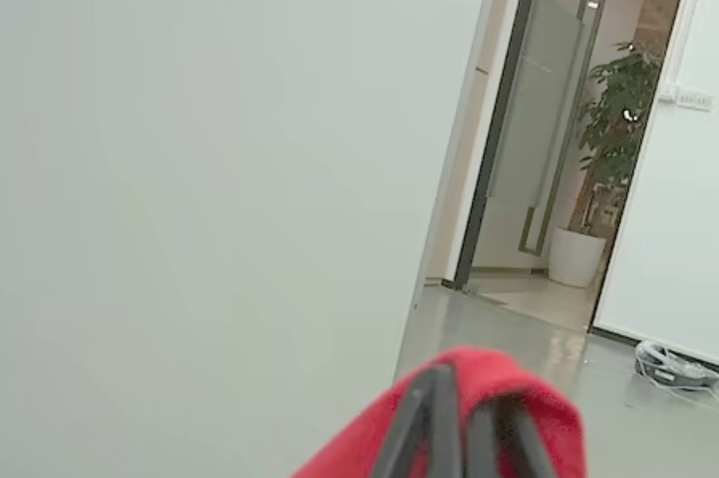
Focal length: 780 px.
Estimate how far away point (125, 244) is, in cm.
71.8
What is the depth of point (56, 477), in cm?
73.3
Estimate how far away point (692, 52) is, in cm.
377.9
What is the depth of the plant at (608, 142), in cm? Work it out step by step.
True size ≈ 113.7 cm
Endpoints: (587, 233), (633, 43)
Size in the image = √((633 − 587)² + (233 − 43)²) = 195 px
Distance from the camera = focal length × true size ÷ size in the image = 780 × 113.7 ÷ 195 = 454.8 cm
